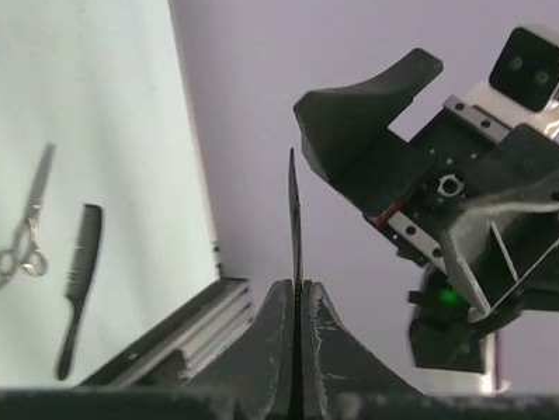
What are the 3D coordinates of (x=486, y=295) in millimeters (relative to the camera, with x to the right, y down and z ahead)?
(103, 43, 267)

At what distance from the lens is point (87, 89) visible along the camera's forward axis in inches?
26.26

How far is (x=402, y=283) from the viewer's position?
0.87 metres

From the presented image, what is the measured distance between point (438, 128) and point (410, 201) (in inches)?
2.04

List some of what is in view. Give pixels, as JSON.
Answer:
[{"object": "comb", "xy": [294, 211]}]

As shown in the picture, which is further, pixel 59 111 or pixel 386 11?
pixel 386 11

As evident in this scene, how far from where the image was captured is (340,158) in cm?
31.5

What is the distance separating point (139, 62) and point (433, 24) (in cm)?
39.9

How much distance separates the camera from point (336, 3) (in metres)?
0.78

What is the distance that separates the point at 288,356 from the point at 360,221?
30.66 inches

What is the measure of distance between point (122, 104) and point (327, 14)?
0.32 m

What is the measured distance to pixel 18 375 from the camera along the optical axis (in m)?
0.57

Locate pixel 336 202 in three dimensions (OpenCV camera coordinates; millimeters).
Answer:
(91, -11, 871)

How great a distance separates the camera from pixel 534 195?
253 millimetres

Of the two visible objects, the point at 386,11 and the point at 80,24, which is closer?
the point at 80,24

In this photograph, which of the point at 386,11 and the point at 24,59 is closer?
the point at 24,59

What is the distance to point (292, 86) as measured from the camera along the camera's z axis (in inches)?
33.21

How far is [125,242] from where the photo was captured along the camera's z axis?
0.72m
